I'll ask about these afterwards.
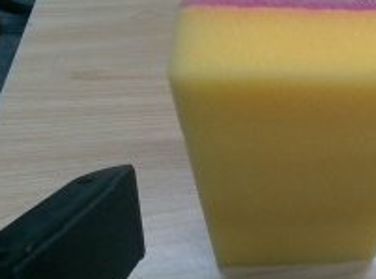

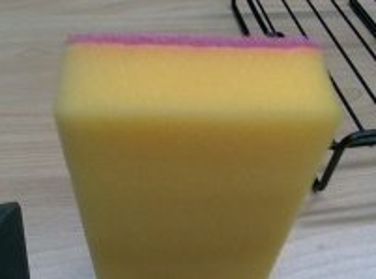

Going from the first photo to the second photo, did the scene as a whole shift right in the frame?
no
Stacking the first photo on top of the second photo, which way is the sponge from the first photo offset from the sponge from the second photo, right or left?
right
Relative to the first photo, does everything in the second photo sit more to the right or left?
left
